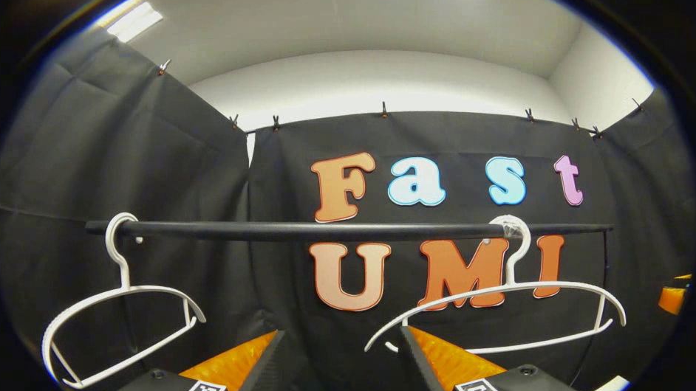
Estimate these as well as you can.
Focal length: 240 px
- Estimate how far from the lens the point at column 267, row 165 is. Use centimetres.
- 116.7 cm
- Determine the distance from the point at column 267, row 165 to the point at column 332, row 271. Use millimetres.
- 687 mm
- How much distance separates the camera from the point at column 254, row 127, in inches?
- 50.3 in
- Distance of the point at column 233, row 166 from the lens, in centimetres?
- 106.9 cm
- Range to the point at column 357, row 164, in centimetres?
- 106.8 cm
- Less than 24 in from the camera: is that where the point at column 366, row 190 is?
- No
